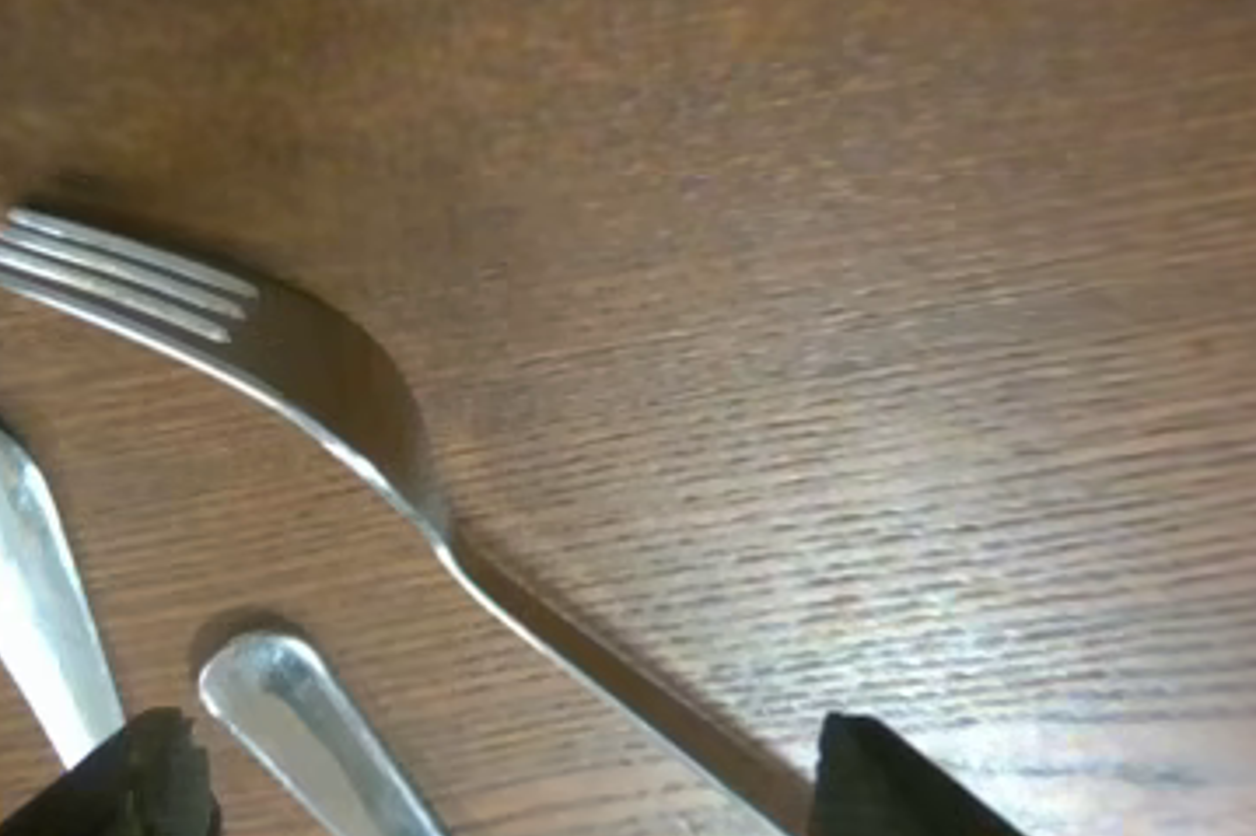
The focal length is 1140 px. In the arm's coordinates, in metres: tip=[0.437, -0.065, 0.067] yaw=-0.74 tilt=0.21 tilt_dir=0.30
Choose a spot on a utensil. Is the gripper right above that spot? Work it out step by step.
Utensil: at (271, 690)
Spot straight below the gripper: (445, 464)
Offset right in the image ≈ -0.027 m
Offset up in the image ≈ -0.036 m
Image right, in the arm's axes = (cos(yaw), sin(yaw)) = (cos(-0.74), sin(-0.74)) = (0.738, -0.674)
Image up, in the arm's axes = (-sin(yaw), cos(yaw)) = (0.674, 0.738)
Move = offset right × image right + offset up × image up = -0.027 × (0.738, -0.674) + (-0.036) × (0.674, 0.738) = (-0.044, -0.008) m
Goal = tip + move = (0.437, -0.065) + (-0.044, -0.008) = (0.393, -0.073) m
Length of the move = √((-0.044)² + (-0.008)²) = 0.045 m
Lined up (within 0.02 m)? 0.045 ≥ 0.02, so no
